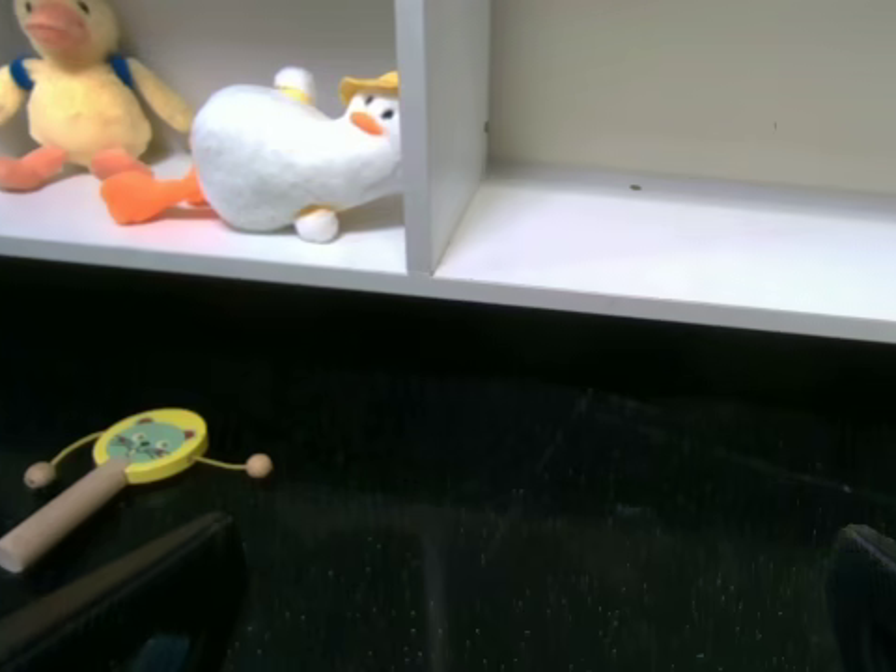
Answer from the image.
Compute the left/right, up/down and forward/back components of the move to the white plush duck at column 292, row 167, in the hand frame.
1: right: 133 mm, up: 3 mm and forward: 250 mm
2: left: 133 mm, up: 3 mm and forward: 250 mm
2: left: 133 mm, up: 3 mm and forward: 250 mm
How far are the pincers' tips from the rattle?
1: 584 mm
2: 282 mm
3: 137 mm
2: 282 mm
What is the distance between the camera and the yellow plush duck at column 81, row 84?
1: 691 mm
2: 376 mm
3: 205 mm
2: 376 mm
How far forward must the end effector still travel before its fingertips draw level with the wooden handle?
1: 72 mm
2: 179 mm
3: 46 mm
4: 114 mm
4: 114 mm
In which lateral direction, left or right, does the wooden handle sit relative to the gripper?
1: right
2: left
2: left
Give the horizontal offset in the image from the fingertips to the yellow plush duck at column 81, row 84.
1: right: 289 mm
2: left: 289 mm
2: left: 289 mm
